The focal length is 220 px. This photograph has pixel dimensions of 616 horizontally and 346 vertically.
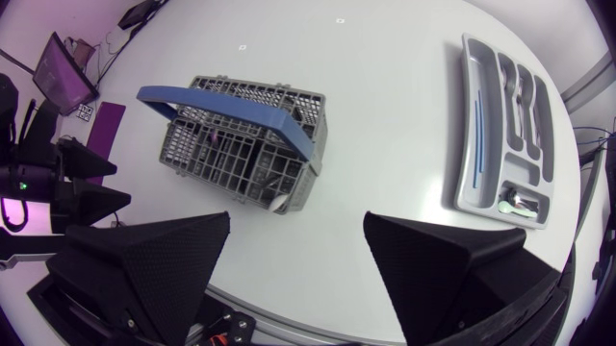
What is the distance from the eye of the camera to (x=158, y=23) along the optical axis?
1.972ft

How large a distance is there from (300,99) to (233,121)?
0.300 ft

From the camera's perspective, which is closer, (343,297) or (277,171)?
(277,171)

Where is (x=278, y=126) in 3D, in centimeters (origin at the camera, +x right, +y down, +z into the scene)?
(-1.5, -2.6, 16.1)

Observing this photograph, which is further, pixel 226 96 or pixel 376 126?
pixel 376 126

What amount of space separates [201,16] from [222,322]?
794mm

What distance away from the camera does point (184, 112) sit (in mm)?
300

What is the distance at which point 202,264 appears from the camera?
73 millimetres

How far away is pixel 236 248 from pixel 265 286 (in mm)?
85

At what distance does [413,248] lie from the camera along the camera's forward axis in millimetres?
62

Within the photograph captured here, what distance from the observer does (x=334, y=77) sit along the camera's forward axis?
39.0 cm

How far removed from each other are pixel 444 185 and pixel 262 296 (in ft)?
1.20

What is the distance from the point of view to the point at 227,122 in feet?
0.90

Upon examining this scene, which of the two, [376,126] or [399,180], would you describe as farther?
[376,126]

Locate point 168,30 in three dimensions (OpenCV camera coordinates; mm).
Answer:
(-454, -460, 561)

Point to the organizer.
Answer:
(466, 166)

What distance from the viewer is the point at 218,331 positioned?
0.27 metres

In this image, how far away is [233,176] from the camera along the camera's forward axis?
0.26 m
